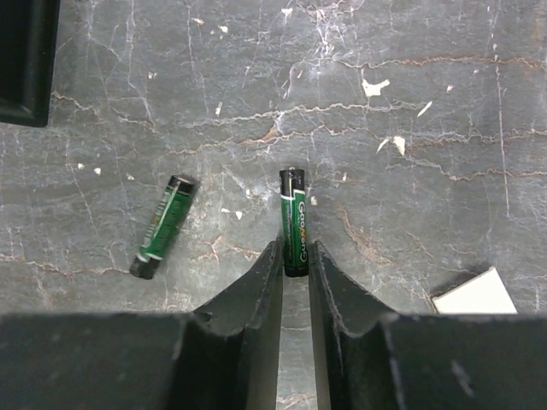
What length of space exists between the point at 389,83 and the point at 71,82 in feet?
0.424

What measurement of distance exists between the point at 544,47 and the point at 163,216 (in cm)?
16.9

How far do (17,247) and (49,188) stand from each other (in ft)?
0.094

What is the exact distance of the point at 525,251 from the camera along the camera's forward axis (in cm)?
14.8

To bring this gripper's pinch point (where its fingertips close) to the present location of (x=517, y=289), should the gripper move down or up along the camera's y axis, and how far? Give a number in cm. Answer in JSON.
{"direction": "down", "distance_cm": 1.9}

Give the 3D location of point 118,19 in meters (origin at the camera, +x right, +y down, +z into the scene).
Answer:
(-0.062, -0.075, 0.152)

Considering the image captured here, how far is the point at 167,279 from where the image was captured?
15.8 centimetres

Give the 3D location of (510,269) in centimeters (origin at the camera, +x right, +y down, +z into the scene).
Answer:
(10.1, 2.7, 14.9)

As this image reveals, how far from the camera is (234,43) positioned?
0.492 feet

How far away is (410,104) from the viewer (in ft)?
0.482

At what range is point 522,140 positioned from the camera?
0.145 metres

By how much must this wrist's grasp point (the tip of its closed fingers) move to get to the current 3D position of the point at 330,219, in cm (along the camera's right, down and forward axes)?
(1.4, -1.1, 0.3)

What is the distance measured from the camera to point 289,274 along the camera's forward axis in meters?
0.150

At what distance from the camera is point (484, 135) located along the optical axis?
0.479 ft

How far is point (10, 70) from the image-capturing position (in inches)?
5.40

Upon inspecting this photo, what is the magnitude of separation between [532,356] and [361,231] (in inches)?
4.82

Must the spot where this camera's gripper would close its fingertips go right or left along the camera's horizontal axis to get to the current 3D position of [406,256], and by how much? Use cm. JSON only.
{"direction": "right", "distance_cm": 4.7}

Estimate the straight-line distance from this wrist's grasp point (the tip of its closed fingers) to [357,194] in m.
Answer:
0.034

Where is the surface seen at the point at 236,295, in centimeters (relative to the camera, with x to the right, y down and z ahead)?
(-0.9, 2.2, 9.0)

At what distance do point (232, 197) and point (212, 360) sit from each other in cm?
11.3

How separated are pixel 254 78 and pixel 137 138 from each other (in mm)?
54

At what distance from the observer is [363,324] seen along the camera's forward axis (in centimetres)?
6.9
